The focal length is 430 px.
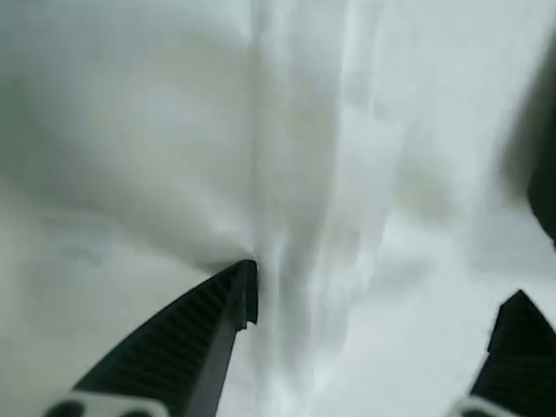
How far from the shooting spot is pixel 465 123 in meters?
0.11

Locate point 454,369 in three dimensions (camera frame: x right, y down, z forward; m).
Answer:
(0.066, 0.060, 0.159)

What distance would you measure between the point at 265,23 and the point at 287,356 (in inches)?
4.49

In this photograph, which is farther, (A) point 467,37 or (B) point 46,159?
(B) point 46,159

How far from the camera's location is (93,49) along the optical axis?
112 mm

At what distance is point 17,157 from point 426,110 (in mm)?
118

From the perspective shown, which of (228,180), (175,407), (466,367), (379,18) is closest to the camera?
(175,407)

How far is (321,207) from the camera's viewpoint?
0.424 ft

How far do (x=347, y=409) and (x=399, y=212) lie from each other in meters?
0.09

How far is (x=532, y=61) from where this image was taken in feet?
0.35

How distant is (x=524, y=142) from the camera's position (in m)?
0.12

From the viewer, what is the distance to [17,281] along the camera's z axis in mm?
153

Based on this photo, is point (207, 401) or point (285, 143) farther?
point (285, 143)

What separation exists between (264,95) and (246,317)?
6.4cm

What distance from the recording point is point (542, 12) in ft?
0.33

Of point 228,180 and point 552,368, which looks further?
point 228,180

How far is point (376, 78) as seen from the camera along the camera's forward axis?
0.363ft

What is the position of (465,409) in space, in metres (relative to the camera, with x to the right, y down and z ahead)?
(0.033, 0.035, 0.074)

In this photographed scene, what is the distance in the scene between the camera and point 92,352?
168 mm

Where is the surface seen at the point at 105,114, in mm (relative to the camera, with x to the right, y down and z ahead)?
(-48, -26, 120)

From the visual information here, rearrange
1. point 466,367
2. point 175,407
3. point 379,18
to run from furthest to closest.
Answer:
point 466,367 > point 379,18 > point 175,407

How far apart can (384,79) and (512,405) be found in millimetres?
78

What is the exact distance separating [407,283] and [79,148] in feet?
0.36
